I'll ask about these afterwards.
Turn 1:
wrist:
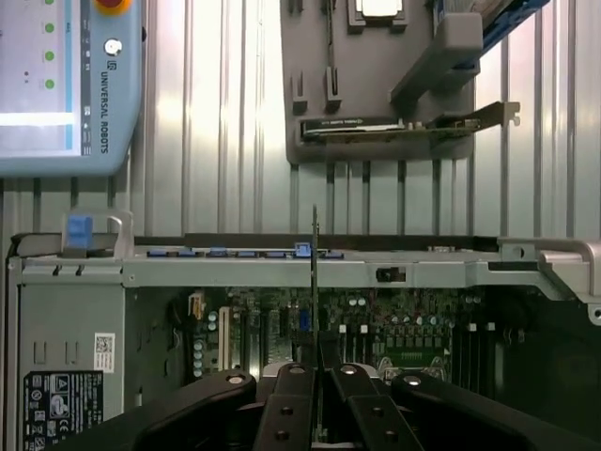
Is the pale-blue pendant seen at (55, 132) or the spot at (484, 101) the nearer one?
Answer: the pale-blue pendant seen at (55, 132)
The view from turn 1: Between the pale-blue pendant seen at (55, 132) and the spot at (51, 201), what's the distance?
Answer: approximately 76 mm
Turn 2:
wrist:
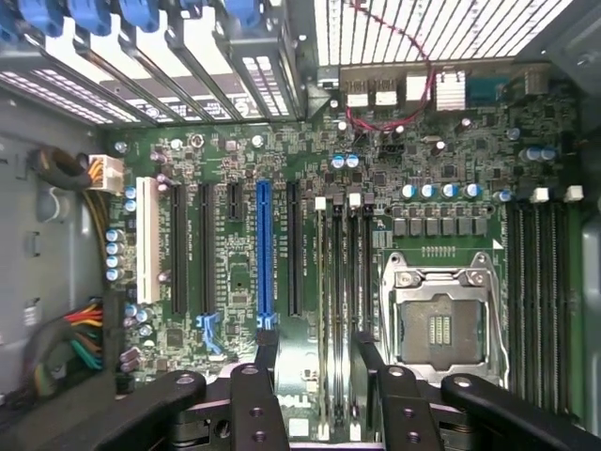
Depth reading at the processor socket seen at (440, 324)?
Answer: approximately 244 mm
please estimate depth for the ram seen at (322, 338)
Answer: approximately 251 mm
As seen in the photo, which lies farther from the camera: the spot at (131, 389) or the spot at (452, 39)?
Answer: the spot at (131, 389)
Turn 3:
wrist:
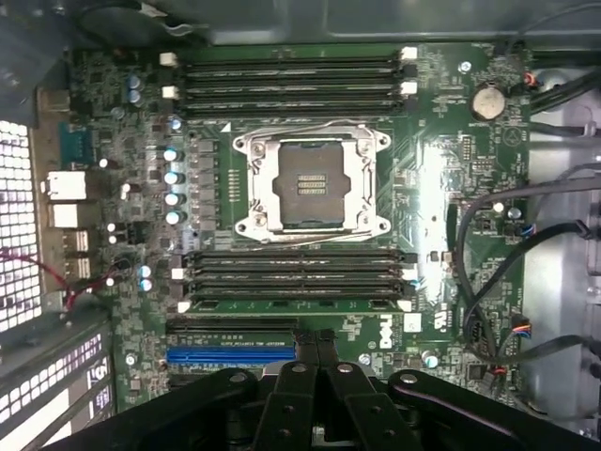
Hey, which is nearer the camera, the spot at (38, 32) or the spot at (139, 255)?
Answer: the spot at (38, 32)
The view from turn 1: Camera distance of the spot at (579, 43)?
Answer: approximately 426 mm
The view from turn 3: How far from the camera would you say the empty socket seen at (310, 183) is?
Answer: approximately 245 mm
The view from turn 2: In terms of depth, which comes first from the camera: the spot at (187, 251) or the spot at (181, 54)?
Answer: the spot at (181, 54)
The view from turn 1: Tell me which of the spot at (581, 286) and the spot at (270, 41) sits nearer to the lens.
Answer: the spot at (581, 286)
